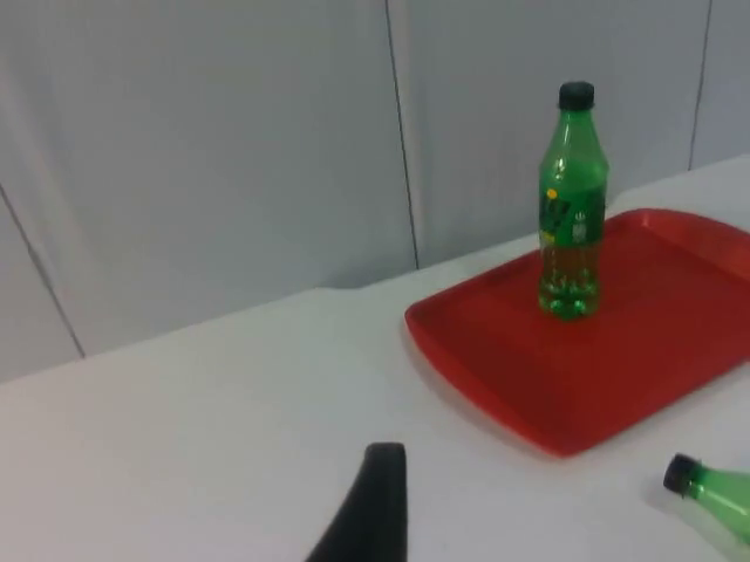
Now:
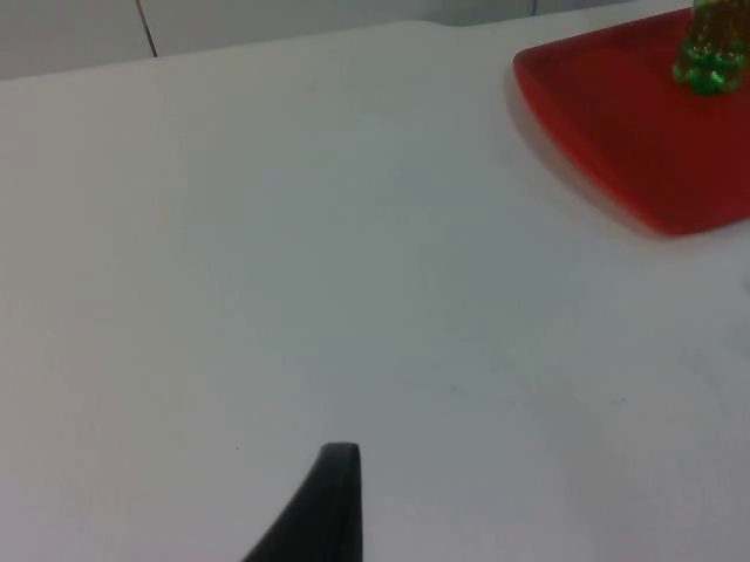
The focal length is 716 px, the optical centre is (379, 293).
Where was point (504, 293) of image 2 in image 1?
[428, 541]
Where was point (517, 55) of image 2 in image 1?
[408, 309]
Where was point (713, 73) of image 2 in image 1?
[575, 301]
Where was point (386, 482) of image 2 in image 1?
out of view
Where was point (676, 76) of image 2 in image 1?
[544, 308]
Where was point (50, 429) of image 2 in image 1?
out of view
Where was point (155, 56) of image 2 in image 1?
[81, 357]
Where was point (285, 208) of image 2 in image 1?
[215, 489]
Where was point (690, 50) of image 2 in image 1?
[551, 285]
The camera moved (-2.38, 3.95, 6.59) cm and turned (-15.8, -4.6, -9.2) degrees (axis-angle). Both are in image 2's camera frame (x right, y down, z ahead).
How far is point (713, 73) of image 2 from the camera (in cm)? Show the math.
Match in image 1: (575, 301)
Lens distortion: small
With the camera's turn undone = (575, 301) rotated by (15.8, 4.6, 9.2) degrees = (658, 136)
Disparity in y = 136 - 73 = 63 px
Pixels from centre = 136 - 293 = -157 px
Depth = (focal length · move down - pixels from centre · move ahead) / disparity = (716 · 3.95 - (-157) · 6.59) / 63 = (2828.2 - (-1034.63)) / 63 = 3862.83 / 63 = 61.3 cm
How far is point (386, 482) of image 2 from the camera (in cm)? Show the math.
Match in image 1: out of view, so can't triangulate
Depth ≈ 41.3 cm
